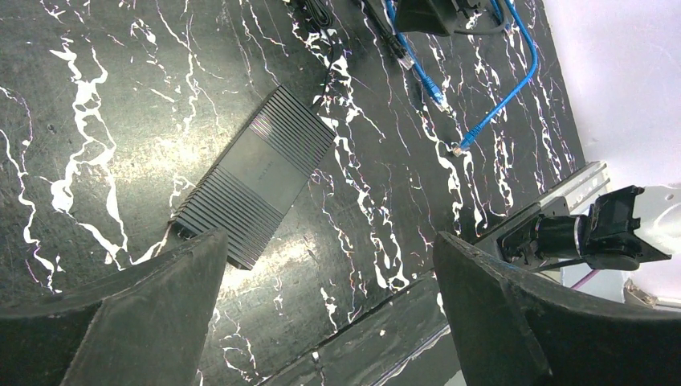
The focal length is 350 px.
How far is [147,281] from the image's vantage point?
0.088 metres

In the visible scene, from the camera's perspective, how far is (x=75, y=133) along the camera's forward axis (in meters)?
0.229

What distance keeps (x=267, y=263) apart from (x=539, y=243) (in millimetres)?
403

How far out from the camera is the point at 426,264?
1.284 feet

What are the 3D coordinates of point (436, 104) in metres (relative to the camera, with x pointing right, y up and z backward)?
(0.126, 0.112, -0.426)

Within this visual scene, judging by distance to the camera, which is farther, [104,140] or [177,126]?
[177,126]

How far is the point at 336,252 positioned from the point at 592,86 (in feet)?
2.047

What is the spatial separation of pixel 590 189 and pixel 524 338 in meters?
0.704

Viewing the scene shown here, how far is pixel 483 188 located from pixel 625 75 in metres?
0.388

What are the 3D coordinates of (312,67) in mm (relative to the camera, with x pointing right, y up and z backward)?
(-21, 124, -336)

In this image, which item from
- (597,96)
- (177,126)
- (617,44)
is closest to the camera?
(177,126)

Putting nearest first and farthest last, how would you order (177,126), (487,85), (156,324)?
(156,324) < (177,126) < (487,85)

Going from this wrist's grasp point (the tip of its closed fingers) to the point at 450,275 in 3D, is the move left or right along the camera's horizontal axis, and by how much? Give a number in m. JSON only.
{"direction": "right", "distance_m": 0.045}

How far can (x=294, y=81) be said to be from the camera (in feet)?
1.062

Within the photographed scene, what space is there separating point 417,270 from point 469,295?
0.281 m

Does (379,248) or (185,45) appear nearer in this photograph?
(185,45)

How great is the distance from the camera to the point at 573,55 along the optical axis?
641 mm

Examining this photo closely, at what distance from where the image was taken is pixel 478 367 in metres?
0.104

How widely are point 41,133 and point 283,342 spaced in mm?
230

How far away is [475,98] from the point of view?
0.474 metres

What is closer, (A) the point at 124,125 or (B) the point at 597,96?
(A) the point at 124,125

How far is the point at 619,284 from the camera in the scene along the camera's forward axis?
26.06 inches

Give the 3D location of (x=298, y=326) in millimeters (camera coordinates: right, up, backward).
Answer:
(-31, -113, -301)

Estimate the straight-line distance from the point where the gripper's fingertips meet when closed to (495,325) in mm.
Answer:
74

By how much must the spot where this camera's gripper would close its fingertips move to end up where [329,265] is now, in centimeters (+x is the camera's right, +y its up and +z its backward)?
(-0.2, -4.7, -17.5)

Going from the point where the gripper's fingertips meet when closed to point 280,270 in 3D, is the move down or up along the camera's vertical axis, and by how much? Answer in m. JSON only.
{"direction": "down", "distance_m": 0.046}

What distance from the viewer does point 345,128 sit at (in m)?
0.350
